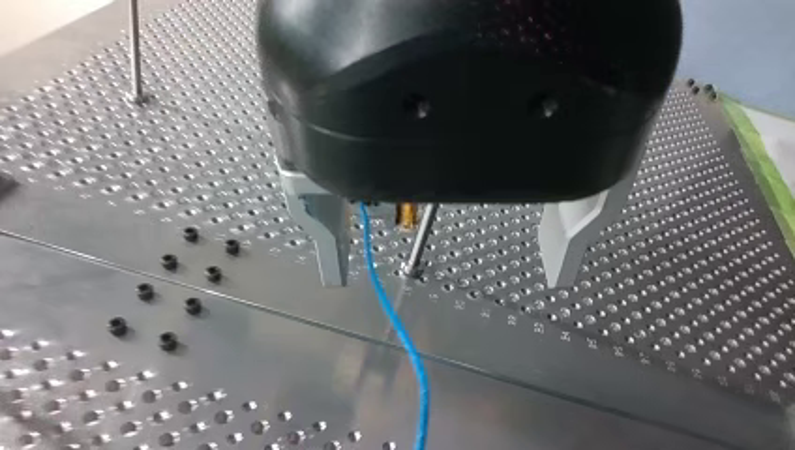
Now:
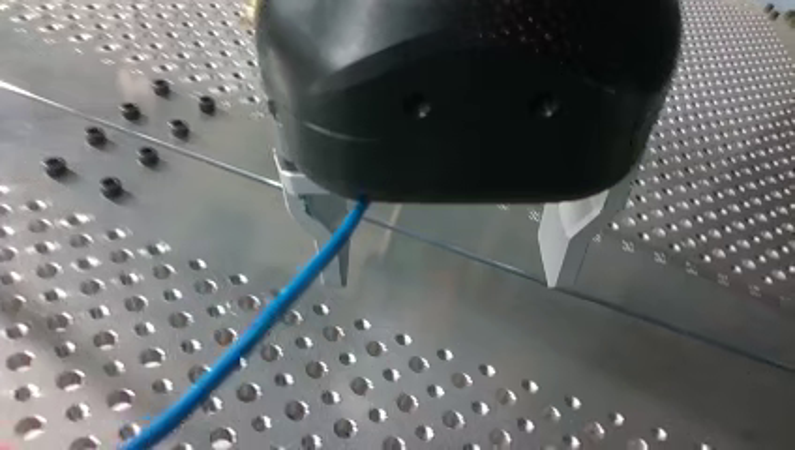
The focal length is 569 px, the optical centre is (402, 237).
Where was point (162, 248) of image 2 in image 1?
[218, 395]
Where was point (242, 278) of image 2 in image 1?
[287, 415]
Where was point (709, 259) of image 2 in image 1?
[658, 348]
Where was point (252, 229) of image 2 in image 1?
[287, 366]
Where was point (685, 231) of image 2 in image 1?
[637, 323]
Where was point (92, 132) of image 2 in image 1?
[143, 288]
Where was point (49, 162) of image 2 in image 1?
[113, 323]
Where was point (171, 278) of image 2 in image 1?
[230, 422]
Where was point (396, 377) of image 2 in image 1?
out of view
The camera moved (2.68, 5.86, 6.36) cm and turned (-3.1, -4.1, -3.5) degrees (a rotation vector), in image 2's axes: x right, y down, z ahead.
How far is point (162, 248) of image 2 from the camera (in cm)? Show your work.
In image 1: (218, 395)
Lens distortion: small
With the camera's turn undone = (218, 395) rotated by (3.1, 4.1, 3.5) degrees = (256, 350)
Parallax in y = 350 − 248 = 102 px
Pixels from centre = 350 − 237 = 113 px
Depth = (focal length × move down − pixels from centre × move ahead) ÷ parallax = (569 × 5.86 − 113 × 6.36) ÷ 102 = (3334.34 − 718.68) ÷ 102 = 2615.66 ÷ 102 = 25.6 cm
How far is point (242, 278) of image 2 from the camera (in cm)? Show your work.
In image 1: (287, 415)
Lens distortion: small
With the camera's turn undone = (287, 415) rotated by (3.1, 4.1, 3.5) degrees = (321, 374)
Parallax in y = 374 − 278 = 96 px
Pixels from centre = 374 − 237 = 137 px
Depth = (focal length × move down − pixels from centre × move ahead) ÷ parallax = (569 × 5.86 − 137 × 6.36) ÷ 96 = (3334.34 − 871.32) ÷ 96 = 2463.02 ÷ 96 = 25.7 cm
